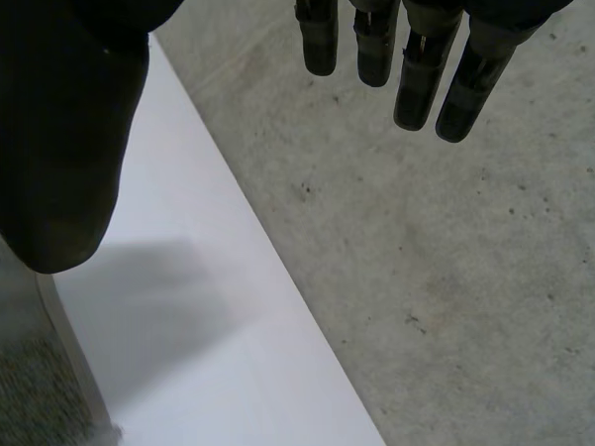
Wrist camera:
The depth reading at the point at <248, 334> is thirty-six centimetres.
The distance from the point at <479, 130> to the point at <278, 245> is twenty-seven centimetres.
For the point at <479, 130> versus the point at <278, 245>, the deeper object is the point at <278, 245>.
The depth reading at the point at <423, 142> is forty-five centimetres.
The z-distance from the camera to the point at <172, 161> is forty-one centimetres.
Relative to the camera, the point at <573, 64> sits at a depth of forty centimetres.
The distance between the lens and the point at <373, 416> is forty-eight centimetres.
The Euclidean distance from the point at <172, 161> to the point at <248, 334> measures twenty centimetres.
